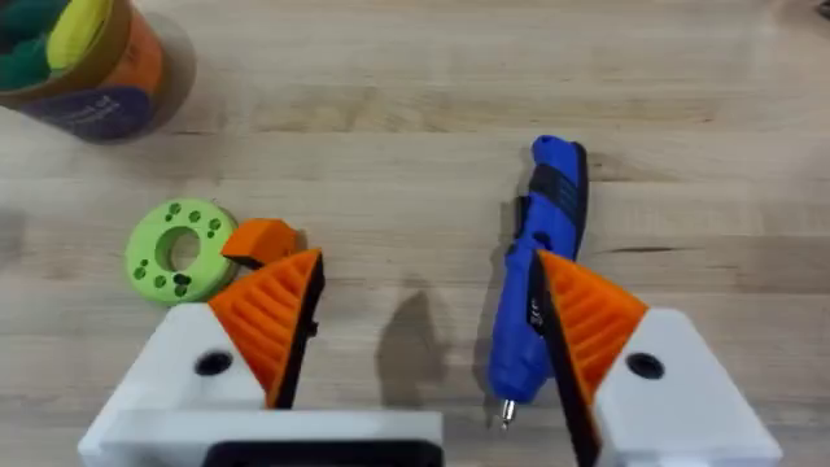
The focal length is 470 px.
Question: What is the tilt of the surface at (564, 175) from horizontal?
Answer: 3 degrees

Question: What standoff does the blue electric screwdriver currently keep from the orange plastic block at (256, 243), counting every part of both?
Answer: 0.158 m

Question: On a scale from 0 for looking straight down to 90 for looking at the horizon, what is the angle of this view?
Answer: 14 degrees

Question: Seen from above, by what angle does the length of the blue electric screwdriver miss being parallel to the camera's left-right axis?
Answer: 75 degrees

